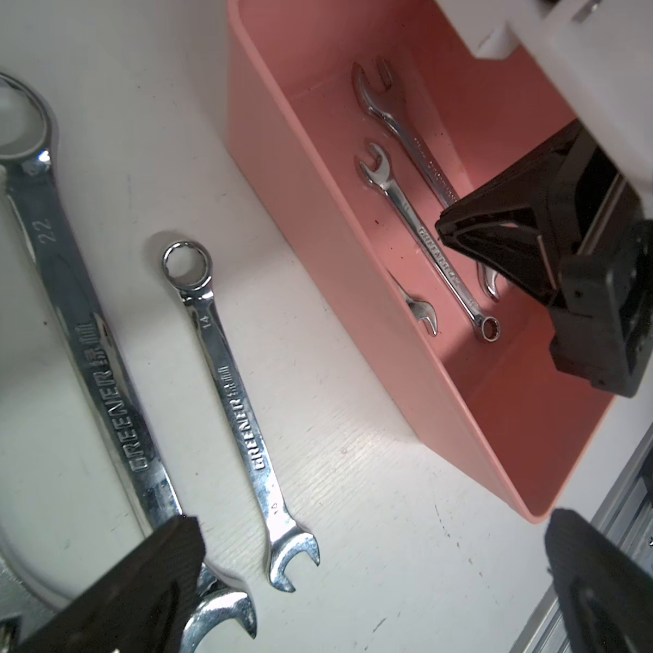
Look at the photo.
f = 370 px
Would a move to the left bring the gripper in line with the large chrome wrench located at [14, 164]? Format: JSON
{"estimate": true}

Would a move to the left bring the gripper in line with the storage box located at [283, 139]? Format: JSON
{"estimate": true}

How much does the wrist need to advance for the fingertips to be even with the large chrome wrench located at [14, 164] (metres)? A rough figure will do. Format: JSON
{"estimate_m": 0.09}

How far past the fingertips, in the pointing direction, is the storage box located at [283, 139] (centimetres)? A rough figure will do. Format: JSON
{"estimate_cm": 8}

